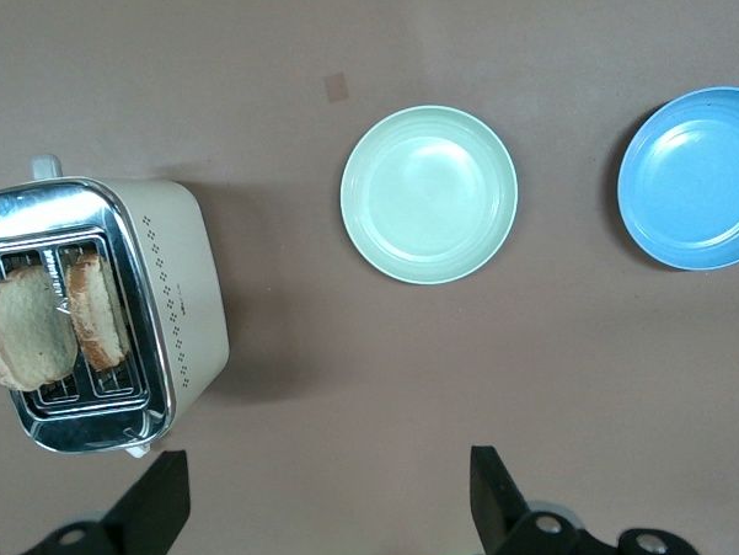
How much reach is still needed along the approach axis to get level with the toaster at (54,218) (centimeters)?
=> 24.2 cm ahead.
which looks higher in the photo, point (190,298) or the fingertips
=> In the photo, point (190,298) appears higher than the fingertips.
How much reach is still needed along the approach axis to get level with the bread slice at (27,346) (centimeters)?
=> 23.6 cm ahead.
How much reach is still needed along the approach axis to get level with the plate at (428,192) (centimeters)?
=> 40.1 cm ahead.
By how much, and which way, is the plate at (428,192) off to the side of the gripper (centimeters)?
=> I'd say 8.5 cm to the right.
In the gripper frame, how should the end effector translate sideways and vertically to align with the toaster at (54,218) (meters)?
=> Move 0.250 m to the left and 0.092 m up.
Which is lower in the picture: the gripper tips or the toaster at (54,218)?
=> In the picture, the gripper tips appear lower than the toaster at (54,218).
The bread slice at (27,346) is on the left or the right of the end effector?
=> From what I can see, left.
